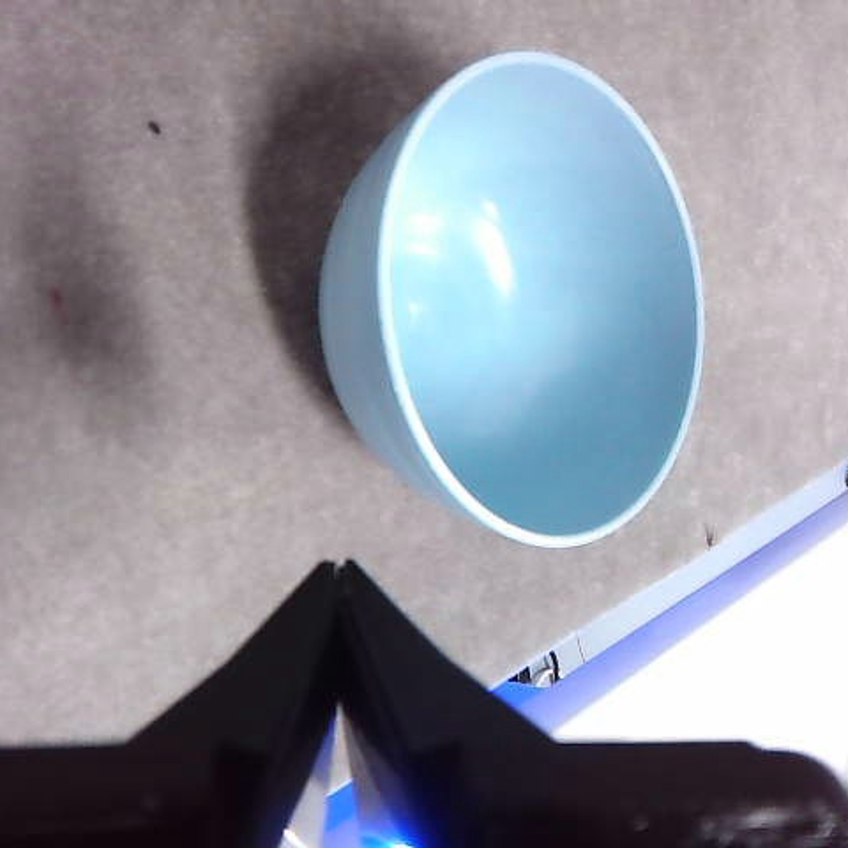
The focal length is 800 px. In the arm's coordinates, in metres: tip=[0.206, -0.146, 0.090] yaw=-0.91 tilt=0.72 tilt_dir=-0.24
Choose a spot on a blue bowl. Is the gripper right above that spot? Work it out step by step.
Blue bowl: at (513, 317)
Where the gripper would land: (140, 568)
Error right in the image ~ 0.121 m
Error up in the image ~ 0.073 m
Image right, in the arm's axes = (cos(yaw), sin(yaw)) = (cos(-0.91), sin(-0.91)) = (0.614, -0.790)
Image up, in the arm's axes = (-sin(yaw), cos(yaw)) = (0.790, 0.614)
Move = error right * image right + error up * image up = 0.121 * (0.614, -0.790) + 0.073 * (0.790, 0.614) = (0.132, -0.051) m
New position = tip + move = (0.206, -0.146) + (0.132, -0.051) = (0.338, -0.197) m
Distance to move = sqrt(0.132**2 + (-0.051)**2) = 0.142 m
Lined up (within 0.02 m)? 0.142 >= 0.02, so no
